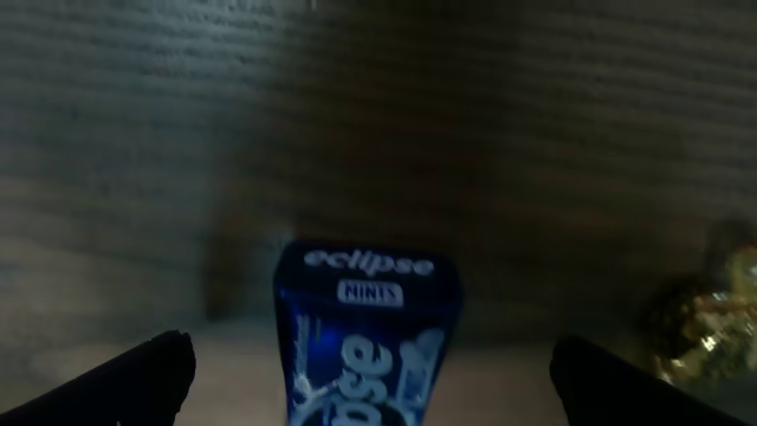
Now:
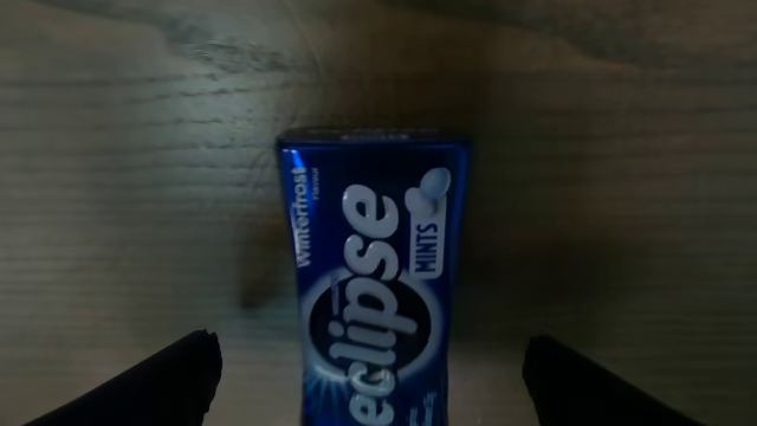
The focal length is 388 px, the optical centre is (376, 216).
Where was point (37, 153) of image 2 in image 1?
out of view
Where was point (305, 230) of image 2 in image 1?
moved
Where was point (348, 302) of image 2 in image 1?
moved
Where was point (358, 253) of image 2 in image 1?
moved
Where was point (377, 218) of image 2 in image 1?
moved
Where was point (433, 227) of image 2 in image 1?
moved
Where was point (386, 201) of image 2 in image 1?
moved
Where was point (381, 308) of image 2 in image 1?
moved
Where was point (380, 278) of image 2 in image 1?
moved
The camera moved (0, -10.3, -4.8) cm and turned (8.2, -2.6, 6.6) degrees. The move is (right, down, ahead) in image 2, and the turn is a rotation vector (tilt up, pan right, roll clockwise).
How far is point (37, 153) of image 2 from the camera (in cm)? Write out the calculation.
In image 1: out of view, so can't triangulate
Depth ≈ 9.7 cm
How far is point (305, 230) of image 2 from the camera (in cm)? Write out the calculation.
In image 1: it moved, so can't triangulate
Depth ≈ 7.8 cm
